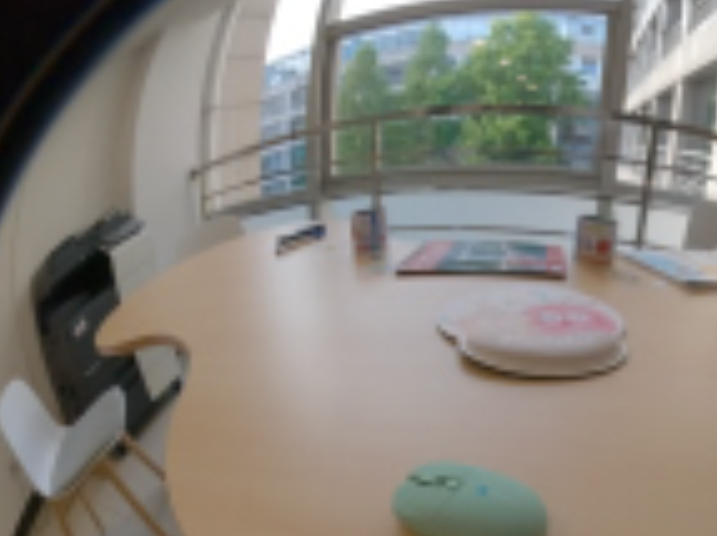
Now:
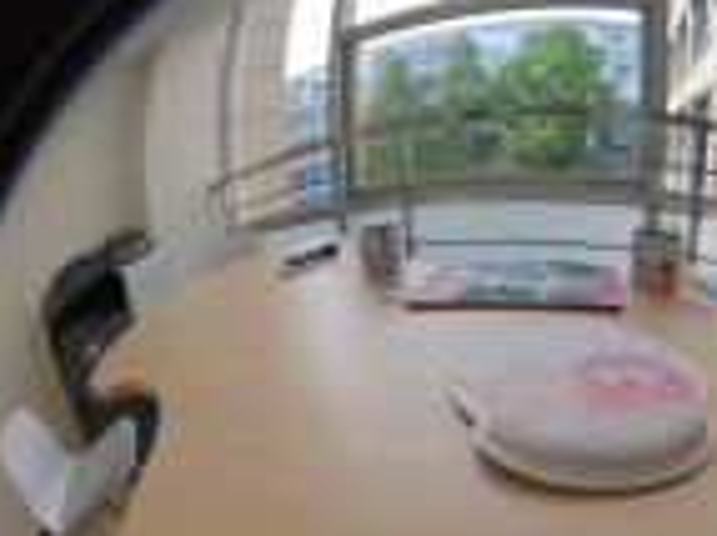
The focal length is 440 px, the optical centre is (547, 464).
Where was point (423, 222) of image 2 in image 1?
[391, 210]
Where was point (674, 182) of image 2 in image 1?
[627, 176]
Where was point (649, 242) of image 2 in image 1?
[589, 226]
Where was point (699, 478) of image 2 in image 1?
[611, 378]
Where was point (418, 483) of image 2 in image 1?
[419, 376]
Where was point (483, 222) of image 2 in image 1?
[446, 210]
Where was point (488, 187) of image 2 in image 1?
[452, 178]
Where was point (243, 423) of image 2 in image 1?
[273, 351]
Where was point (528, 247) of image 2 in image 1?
[487, 234]
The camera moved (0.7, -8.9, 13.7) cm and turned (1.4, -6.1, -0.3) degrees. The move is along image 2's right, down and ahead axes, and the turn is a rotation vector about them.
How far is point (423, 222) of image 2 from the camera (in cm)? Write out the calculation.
Same point in image 1: (391, 210)
Lens distortion: too large to triangulate
Depth by eye ~ 184.5 cm
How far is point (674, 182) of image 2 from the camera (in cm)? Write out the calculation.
Same point in image 1: (627, 176)
Lens distortion: too large to triangulate
Depth by eye ~ 155.0 cm
